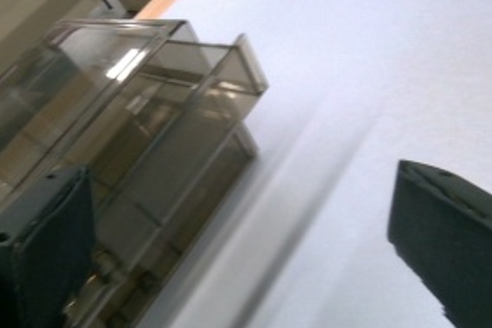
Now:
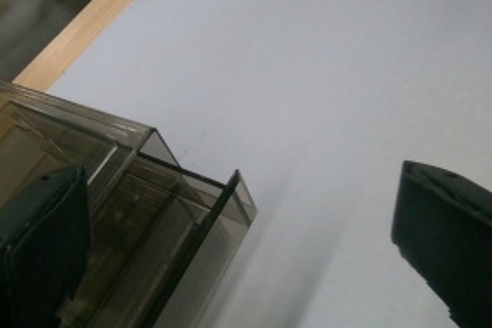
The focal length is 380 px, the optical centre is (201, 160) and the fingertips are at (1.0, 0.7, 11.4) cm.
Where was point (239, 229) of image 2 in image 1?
[246, 101]
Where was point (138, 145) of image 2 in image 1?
[168, 35]
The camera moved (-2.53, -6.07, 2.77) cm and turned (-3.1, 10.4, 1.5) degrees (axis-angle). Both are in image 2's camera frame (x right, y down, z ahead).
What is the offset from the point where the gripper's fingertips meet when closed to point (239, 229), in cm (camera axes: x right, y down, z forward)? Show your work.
In image 1: (246, 101)
Lens distortion: small
Corrected for the turn = (246, 101) rotated by (3.1, -10.4, -1.5) degrees = (175, 80)
Shift in y = 80 - 229 = -149 px
Pixels from centre = 80 - 160 = -80 px
Depth = (focal length * move down - pixels from centre * move ahead) / shift = (380 * (-6.07) - (-80) * 2.77) / (-149) = (-2306.6 - (-221.6)) / (-149) = -2085 / (-149) = 14.0 cm
Right of the camera = (x - centre x) * depth / focal length = (239 - 201) * 14.0 / 380 = 1.4 cm
Down from the camera = (y - centre y) * depth / focal length = (229 - 160) * 14.0 / 380 = 2.5 cm
From the fingertips = (right, down, depth) - fingertips = (1.4, 2.5, 14.0) - (1.0, 0.7, 11.4) = (0.4, 1.8, 2.6) cm
Between the fingers? no
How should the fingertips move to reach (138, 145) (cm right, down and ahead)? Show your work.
In image 1: (168, 35)
Lens distortion: small
Corrected for the turn = (168, 35) rotated by (3.1, -10.4, -1.5) degrees = (91, 9)
Shift in y = 9 - 145 = -136 px
Pixels from centre = 9 - 160 = -151 px
Depth = (focal length * move down - pixels from centre * move ahead) / shift = (380 * (-6.07) - (-151) * 2.77) / (-136) = (-2306.6 - (-418.27)) / (-136) = -1888.33 / (-136) = 13.9 cm
Right of the camera = (x - centre x) * depth / focal length = (138 - 201) * 13.9 / 380 = -2.3 cm
Down from the camera = (y - centre y) * depth / focal length = (145 - 160) * 13.9 / 380 = -0.5 cm
From the fingertips = (right, down, depth) - fingertips = (-2.3, -0.5, 13.9) - (1.0, 0.7, 11.4) = (-3.3, -1.2, 2.5) cm
Between the fingers? no
